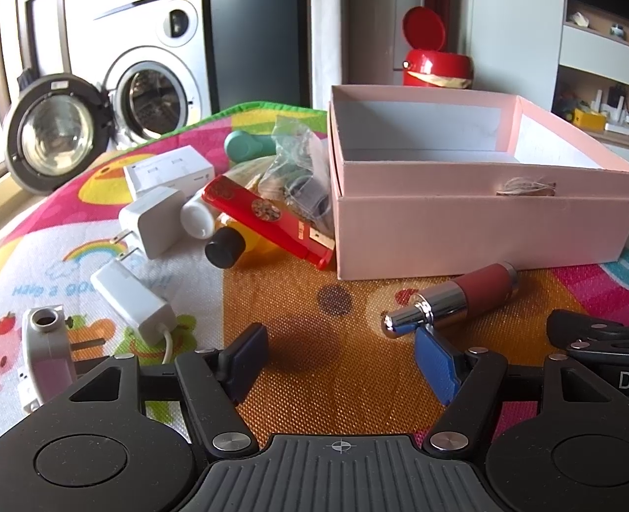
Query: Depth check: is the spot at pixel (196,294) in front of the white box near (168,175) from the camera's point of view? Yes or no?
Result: Yes.
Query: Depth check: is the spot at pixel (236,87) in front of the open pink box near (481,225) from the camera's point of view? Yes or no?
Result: No.
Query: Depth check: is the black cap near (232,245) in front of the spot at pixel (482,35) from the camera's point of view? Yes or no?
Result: Yes.
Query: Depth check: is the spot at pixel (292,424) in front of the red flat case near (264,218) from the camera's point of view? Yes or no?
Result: Yes.
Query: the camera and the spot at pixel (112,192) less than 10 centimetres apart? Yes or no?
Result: No.
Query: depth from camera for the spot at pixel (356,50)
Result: Maybe 1.232 metres.
